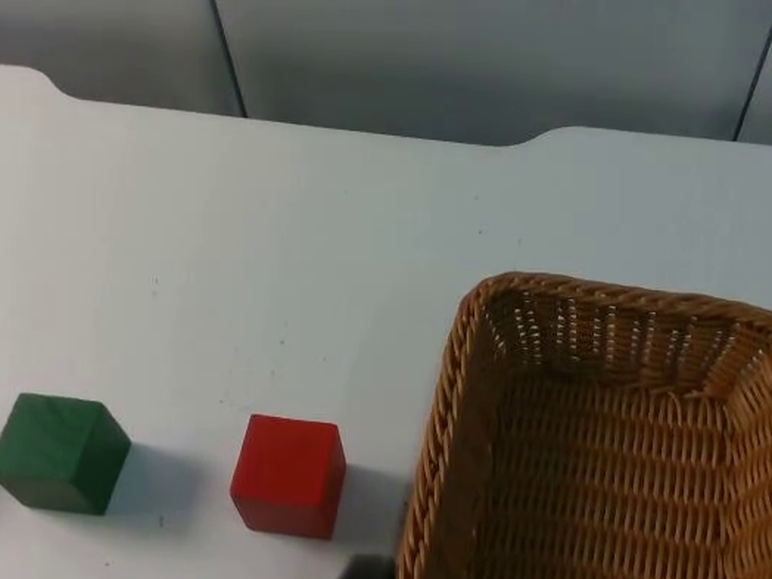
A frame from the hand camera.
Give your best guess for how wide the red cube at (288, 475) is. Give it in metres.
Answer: 0.062 m
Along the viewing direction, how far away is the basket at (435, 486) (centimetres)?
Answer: 45.7 cm
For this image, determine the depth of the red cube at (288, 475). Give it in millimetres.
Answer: 476 mm
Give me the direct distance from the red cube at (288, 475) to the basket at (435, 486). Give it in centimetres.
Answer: 8.1 cm
